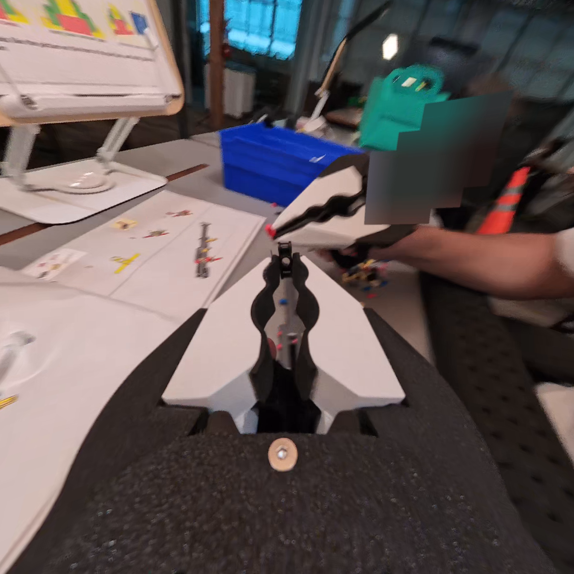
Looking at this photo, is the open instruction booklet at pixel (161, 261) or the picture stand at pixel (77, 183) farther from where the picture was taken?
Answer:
It's the picture stand.
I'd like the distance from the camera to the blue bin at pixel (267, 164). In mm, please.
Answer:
Its depth is about 442 millimetres.
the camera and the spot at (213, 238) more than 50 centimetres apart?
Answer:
no
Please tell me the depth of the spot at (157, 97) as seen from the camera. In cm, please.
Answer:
The spot at (157, 97) sits about 36 centimetres away.
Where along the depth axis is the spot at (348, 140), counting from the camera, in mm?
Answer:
About 1289 millimetres.
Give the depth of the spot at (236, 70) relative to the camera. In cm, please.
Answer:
Close to 432 centimetres.
